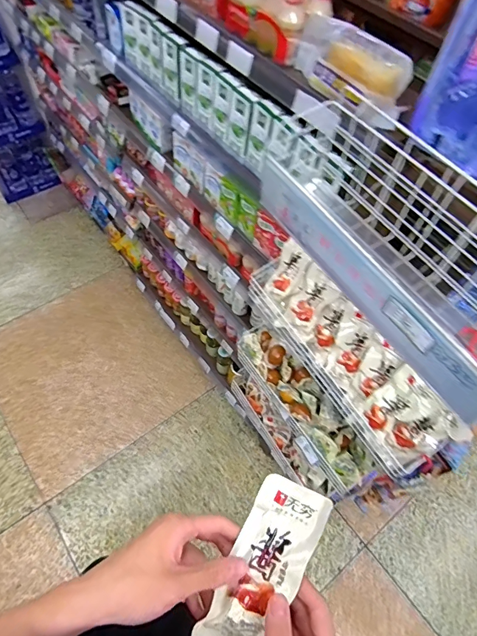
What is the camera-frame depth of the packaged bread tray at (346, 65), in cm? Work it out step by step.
Edges: (299, 44), (406, 107)
Real size across the view ≈ 19.0 cm
Size in pixels = √((406 − 299)² + (107 − 44)²) = 124 px
Focal length ≈ 400 px
Depth = focal length × real size ÷ size in pixels = 400 × 19.0 ÷ 124 = 61.3 cm
